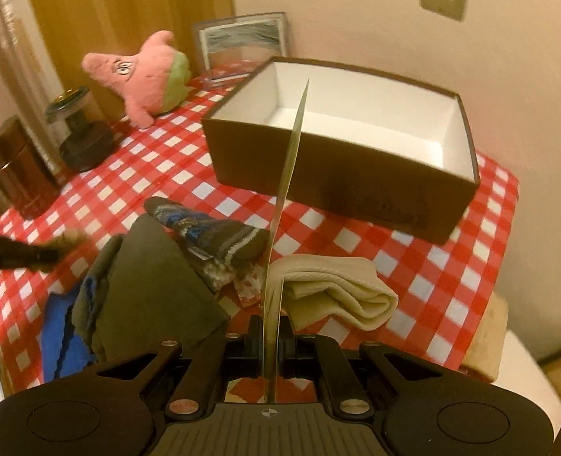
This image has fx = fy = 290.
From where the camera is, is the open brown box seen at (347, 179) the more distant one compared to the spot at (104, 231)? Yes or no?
No
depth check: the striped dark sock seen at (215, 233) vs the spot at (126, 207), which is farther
The spot at (126, 207)
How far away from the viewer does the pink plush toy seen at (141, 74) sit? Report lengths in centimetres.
About 48.6 centimetres
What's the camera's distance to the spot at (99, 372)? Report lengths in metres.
About 0.061 metres
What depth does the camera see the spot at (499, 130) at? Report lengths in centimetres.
About 41.7 centimetres
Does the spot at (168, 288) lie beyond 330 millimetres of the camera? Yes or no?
No
